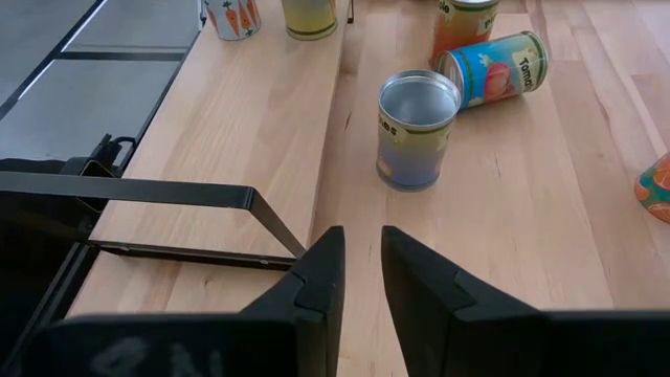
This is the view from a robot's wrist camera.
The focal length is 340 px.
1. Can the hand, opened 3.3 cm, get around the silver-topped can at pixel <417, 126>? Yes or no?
no
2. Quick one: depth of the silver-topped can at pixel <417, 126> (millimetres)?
Depth: 267 mm.
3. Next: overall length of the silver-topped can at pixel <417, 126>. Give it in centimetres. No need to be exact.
11 cm end to end.
